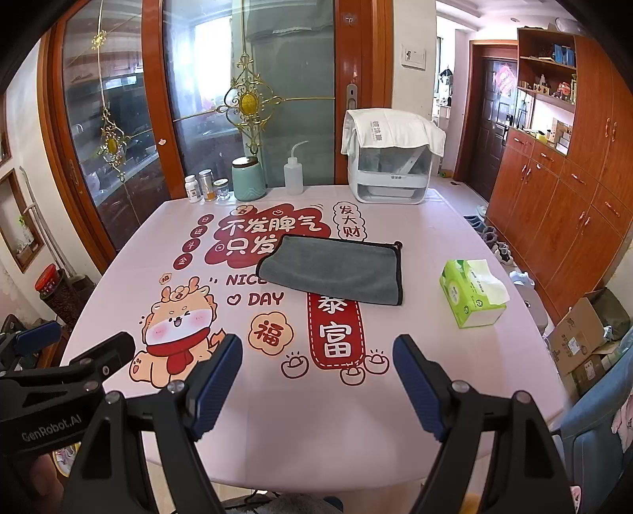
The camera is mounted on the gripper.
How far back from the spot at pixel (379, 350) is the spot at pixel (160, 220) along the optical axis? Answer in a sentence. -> That's about 13.9 in.
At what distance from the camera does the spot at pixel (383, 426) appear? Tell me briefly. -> Maybe 11.4 in.
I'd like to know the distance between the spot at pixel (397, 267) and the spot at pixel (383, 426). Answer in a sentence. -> I get 13.0 in.
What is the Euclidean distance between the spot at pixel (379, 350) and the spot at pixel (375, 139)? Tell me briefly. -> Estimated: 20.8 in.
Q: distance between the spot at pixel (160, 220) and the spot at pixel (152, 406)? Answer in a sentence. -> My estimate is 34.5 in.
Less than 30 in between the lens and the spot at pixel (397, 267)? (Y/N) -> Y
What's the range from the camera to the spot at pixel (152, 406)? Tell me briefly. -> 2.5 in.
